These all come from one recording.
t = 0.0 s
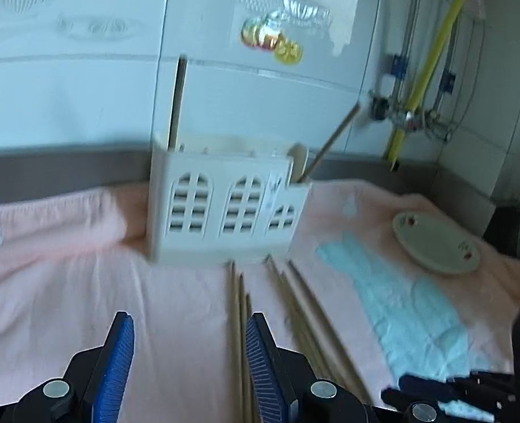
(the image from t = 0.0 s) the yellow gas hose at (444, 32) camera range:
487 mm
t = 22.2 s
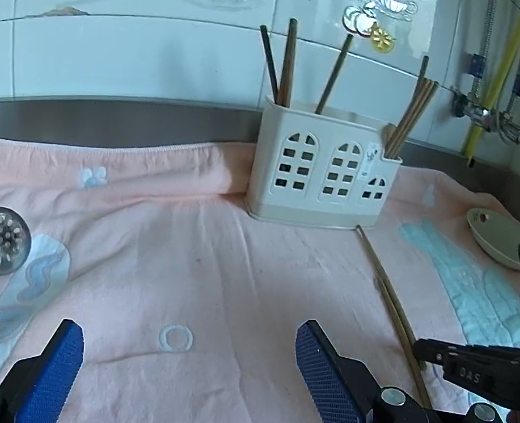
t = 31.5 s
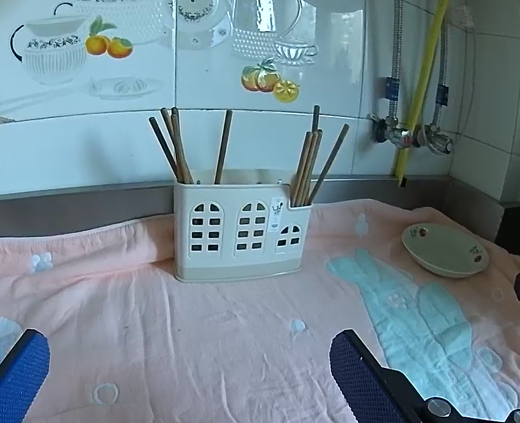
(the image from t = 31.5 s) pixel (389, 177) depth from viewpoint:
677 mm
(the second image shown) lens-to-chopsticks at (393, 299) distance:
354 mm
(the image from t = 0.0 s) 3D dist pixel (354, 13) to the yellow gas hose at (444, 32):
176 mm
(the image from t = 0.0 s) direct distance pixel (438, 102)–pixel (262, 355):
665 mm
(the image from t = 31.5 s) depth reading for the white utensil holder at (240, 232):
466 mm
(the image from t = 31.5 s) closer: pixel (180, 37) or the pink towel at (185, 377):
The pink towel at (185, 377)
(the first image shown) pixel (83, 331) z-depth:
276 mm
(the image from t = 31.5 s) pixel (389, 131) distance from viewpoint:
606 mm
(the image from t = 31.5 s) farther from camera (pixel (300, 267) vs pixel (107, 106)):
Pixel (300, 267)
